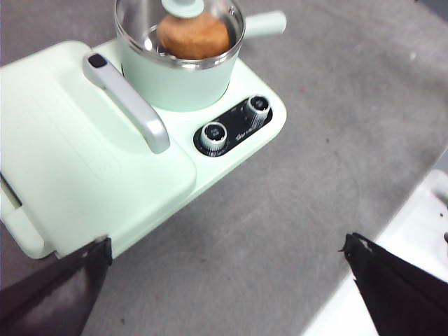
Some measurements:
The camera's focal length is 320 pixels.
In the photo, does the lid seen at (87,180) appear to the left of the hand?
yes
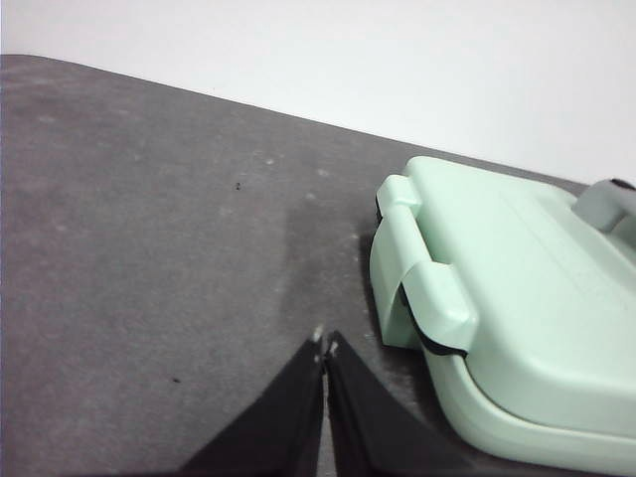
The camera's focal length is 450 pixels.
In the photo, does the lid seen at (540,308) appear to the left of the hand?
no
